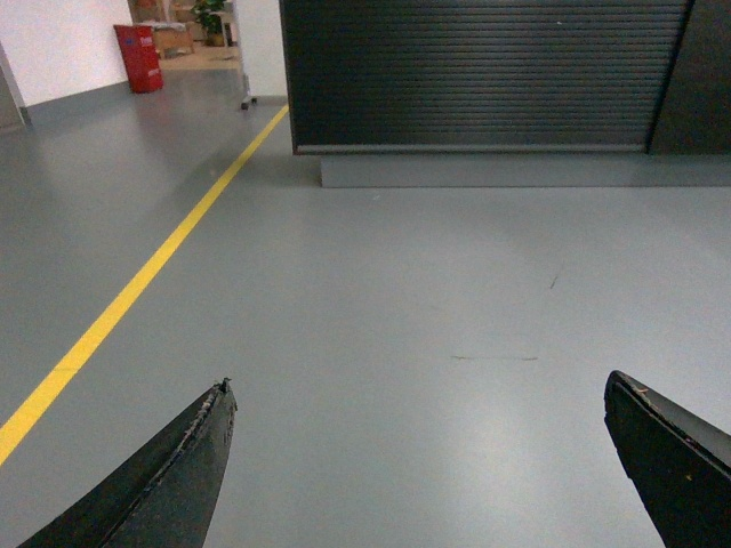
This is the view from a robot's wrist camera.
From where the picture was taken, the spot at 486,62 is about 154.5cm away.
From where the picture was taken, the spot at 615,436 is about 9.5cm away.
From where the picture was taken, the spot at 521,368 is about 102.4cm away.
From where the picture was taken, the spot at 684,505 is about 7.7cm away.
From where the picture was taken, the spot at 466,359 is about 105.5cm away.
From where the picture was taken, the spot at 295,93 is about 161.5cm away.
